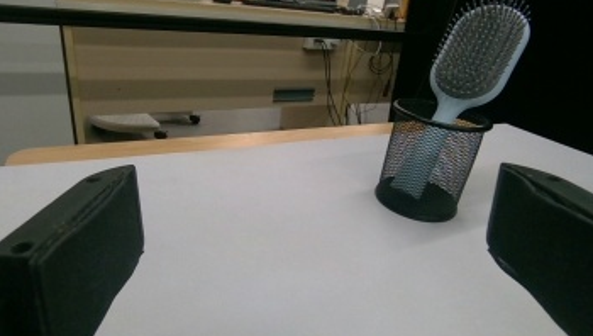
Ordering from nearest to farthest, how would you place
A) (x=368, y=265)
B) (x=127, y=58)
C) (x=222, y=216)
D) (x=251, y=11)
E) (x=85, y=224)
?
(x=85, y=224) < (x=368, y=265) < (x=222, y=216) < (x=127, y=58) < (x=251, y=11)

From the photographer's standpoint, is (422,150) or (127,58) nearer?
(422,150)

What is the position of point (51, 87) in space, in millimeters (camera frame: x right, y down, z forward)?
(-818, -269, 1167)

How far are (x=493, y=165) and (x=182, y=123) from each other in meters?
1.922

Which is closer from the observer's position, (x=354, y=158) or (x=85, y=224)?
(x=85, y=224)

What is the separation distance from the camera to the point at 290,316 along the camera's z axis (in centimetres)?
23.3

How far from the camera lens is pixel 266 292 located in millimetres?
249

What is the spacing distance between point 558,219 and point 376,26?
1.742 m

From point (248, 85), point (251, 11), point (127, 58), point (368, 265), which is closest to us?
point (368, 265)

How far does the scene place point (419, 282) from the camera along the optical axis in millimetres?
279

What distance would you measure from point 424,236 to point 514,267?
10.23 inches

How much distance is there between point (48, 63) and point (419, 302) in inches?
51.94

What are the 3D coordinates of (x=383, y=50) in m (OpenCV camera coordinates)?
(0.409, -0.556, 1.743)

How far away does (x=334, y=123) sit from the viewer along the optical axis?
5.992 ft

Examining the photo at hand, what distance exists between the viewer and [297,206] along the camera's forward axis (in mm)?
355

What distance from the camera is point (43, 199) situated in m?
0.307

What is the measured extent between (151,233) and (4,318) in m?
0.247

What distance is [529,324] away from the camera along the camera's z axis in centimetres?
25.7

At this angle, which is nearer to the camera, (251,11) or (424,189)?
(424,189)

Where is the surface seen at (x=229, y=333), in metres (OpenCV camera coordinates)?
(-0.039, 0.097, 0.216)

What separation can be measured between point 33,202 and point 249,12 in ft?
4.209

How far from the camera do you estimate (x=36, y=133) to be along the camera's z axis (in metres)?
1.198

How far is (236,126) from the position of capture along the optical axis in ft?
7.440
